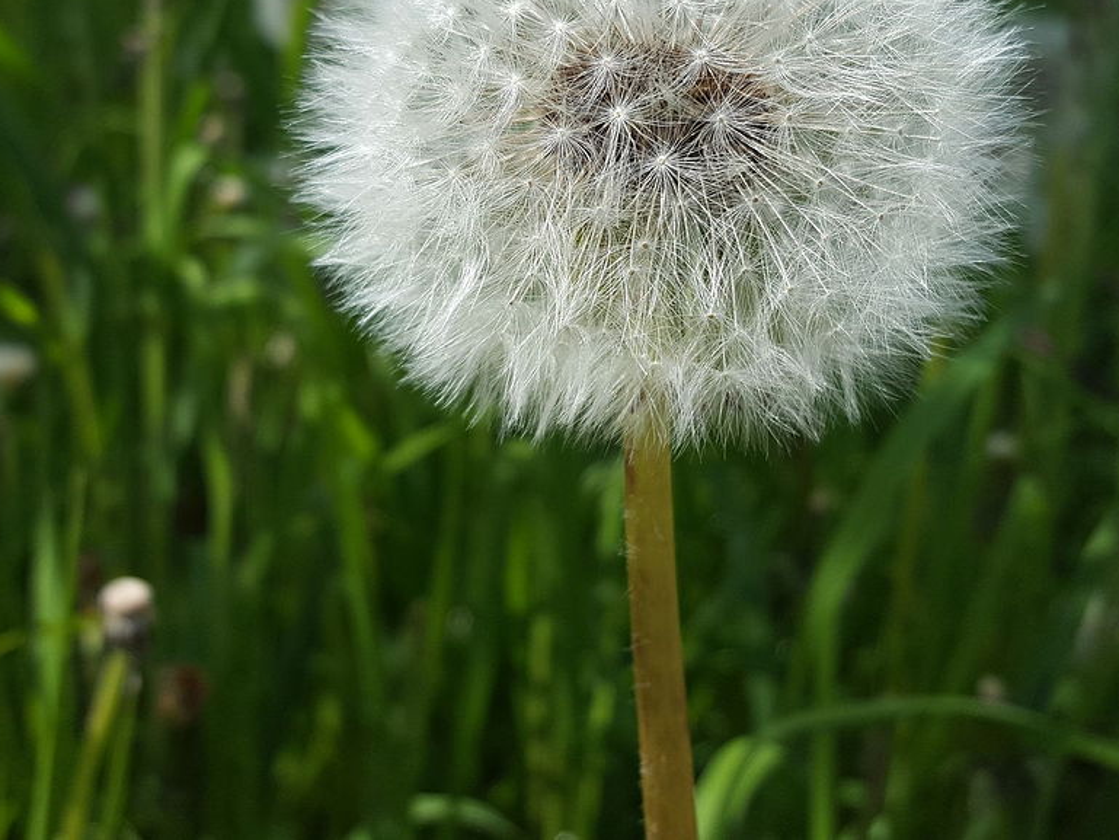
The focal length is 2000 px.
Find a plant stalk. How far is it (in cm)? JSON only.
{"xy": [659, 641], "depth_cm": 13.4}
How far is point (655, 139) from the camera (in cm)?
15.2
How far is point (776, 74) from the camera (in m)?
0.155
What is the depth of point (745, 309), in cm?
15.0
